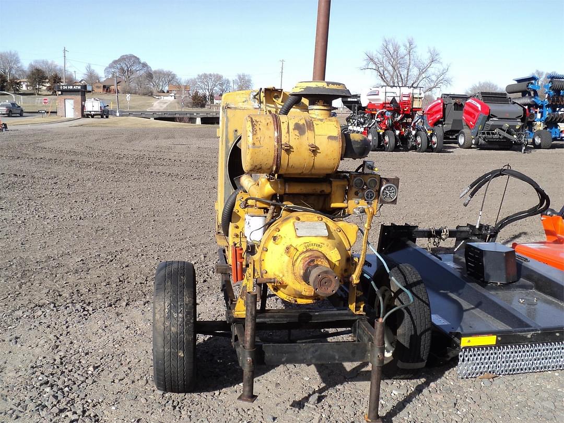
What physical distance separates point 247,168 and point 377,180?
90cm

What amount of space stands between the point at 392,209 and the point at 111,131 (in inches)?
720

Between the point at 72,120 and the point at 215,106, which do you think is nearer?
the point at 72,120

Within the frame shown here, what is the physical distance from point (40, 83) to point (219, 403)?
79.3 meters

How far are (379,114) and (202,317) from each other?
619 inches

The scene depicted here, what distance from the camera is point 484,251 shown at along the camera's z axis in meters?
4.56

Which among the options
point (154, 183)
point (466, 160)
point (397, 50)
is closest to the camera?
point (154, 183)

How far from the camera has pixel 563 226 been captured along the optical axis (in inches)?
212

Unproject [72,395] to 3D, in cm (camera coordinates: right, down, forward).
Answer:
(-134, 118, 327)

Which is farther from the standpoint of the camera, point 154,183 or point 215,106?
point 215,106

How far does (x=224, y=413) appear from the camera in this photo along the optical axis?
125 inches

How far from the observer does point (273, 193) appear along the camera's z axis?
11.0 ft

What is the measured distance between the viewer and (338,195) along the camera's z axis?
3.45 m

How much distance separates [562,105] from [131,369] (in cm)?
2252

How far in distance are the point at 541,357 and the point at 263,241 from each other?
2.21m

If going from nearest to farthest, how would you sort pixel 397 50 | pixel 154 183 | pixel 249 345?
1. pixel 249 345
2. pixel 154 183
3. pixel 397 50

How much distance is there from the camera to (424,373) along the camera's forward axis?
3.77m

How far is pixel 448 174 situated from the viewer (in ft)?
44.2

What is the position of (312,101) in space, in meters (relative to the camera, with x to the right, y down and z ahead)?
(0.21, -0.75, 3.50)

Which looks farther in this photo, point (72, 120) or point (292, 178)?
point (72, 120)

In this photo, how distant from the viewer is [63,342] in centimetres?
394

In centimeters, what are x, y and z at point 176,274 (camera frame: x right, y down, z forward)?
(-70, 42, 340)

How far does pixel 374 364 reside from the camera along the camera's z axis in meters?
2.93
